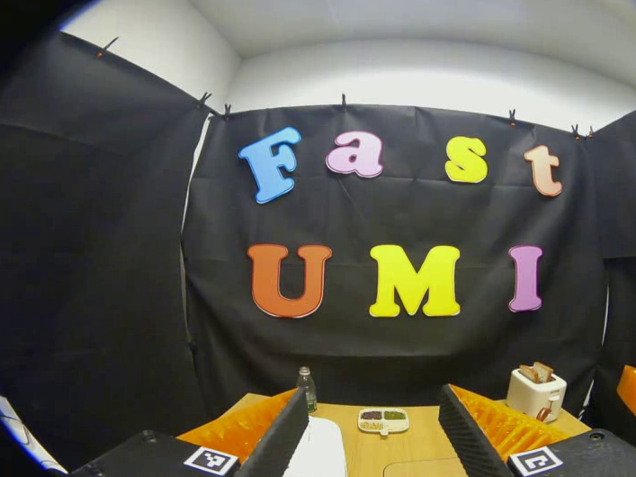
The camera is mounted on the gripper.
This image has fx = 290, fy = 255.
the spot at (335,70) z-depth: 156 centimetres
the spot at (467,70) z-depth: 132 centimetres
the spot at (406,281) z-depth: 100 centimetres
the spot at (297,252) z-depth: 109 centimetres
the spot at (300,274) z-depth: 107 centimetres
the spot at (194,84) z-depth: 141 centimetres
